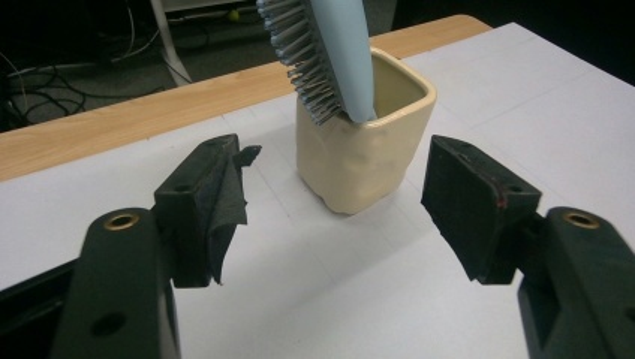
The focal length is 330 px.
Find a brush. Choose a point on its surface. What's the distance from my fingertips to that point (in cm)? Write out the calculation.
Where the fingertips would meet: pixel (332, 165), depth ≈ 10.8 cm
Brush: pixel (318, 29), depth ≈ 14.3 cm
Ahead = object depth − fingertip depth = 14.3 − 10.8 = 3.5 cm
Right of the fingertips ≈ -0.5 cm
Down from the fingertips ≈ -6.2 cm
Distance = √(ahead² + right² + down²) = √(3.5² + (-0.5)² + (-6.2)²) = 7.1 cm
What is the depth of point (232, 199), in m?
0.098
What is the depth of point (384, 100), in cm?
27.1
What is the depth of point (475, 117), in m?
0.389
